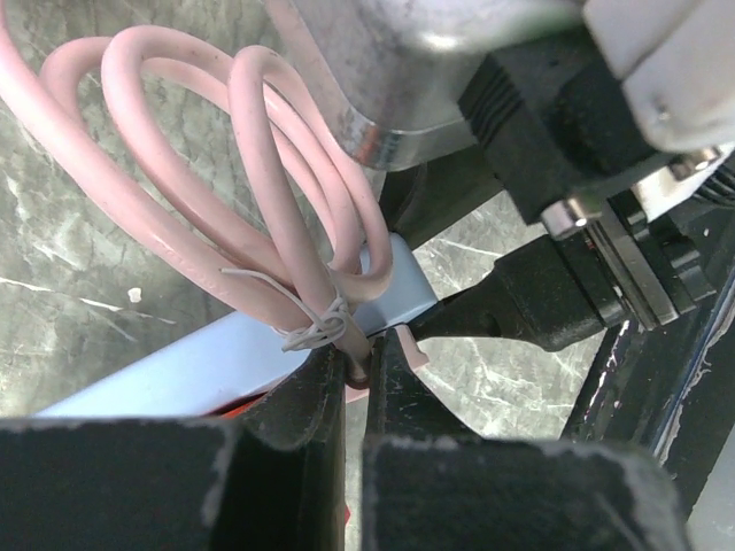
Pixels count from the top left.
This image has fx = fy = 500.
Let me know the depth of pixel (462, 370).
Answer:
278 millimetres
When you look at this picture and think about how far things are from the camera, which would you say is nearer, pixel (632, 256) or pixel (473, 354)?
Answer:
pixel (632, 256)
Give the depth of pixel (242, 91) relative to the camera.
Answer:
105 millimetres
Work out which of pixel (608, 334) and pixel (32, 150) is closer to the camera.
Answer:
pixel (32, 150)
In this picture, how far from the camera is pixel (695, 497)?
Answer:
332 millimetres
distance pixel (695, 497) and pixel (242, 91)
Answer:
393 millimetres
